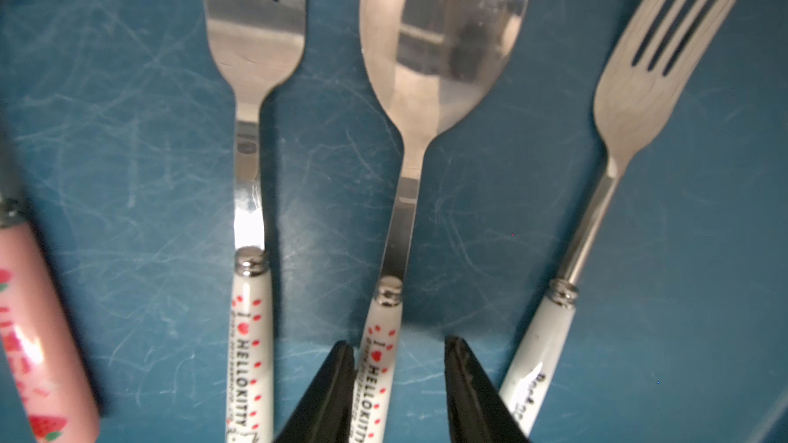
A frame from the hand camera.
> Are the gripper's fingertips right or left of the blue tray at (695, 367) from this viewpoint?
left
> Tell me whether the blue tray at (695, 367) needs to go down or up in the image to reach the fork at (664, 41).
up
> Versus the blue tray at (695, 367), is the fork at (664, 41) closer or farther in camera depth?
closer
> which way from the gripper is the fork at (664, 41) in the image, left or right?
right
